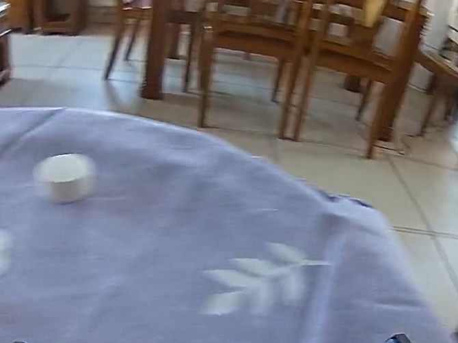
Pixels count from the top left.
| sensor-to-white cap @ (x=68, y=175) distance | 27 cm |
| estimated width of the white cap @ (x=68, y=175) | 4 cm |
